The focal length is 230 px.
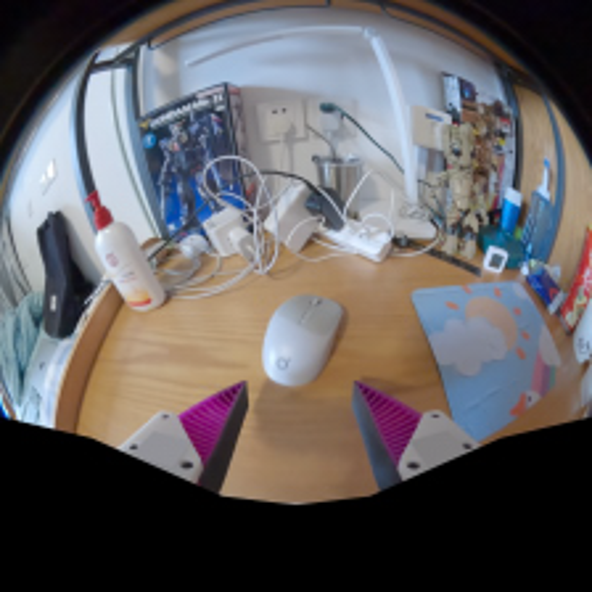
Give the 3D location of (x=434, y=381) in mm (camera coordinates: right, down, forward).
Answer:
(139, 87, 190)

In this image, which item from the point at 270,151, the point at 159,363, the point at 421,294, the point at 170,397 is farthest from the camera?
the point at 270,151

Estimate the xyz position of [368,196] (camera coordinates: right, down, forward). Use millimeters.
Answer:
(154, -209, 445)

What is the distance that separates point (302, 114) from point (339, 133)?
3.10 inches

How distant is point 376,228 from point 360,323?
0.475 feet

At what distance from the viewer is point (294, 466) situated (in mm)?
154

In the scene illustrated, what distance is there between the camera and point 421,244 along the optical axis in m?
0.353

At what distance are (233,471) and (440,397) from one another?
0.203 meters

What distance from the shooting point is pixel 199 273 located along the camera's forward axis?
362 millimetres

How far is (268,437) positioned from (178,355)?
0.149 metres

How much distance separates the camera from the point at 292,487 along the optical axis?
13.9 centimetres

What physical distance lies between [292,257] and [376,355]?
0.206 m

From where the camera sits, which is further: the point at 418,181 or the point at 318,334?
the point at 418,181

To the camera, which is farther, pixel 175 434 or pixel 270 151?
pixel 270 151

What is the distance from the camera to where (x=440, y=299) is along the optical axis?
0.263 metres

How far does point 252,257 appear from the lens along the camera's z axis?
36.2cm

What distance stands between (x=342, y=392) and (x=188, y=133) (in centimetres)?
43.7

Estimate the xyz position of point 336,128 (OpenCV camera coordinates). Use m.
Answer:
(0.074, -0.304, 0.335)

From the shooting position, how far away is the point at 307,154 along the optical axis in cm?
38.8

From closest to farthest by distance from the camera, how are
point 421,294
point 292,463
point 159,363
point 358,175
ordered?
point 292,463
point 159,363
point 421,294
point 358,175

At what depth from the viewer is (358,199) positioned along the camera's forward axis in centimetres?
44.8

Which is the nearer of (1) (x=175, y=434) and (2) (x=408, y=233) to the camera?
(1) (x=175, y=434)

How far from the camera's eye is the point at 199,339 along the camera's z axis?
264 millimetres
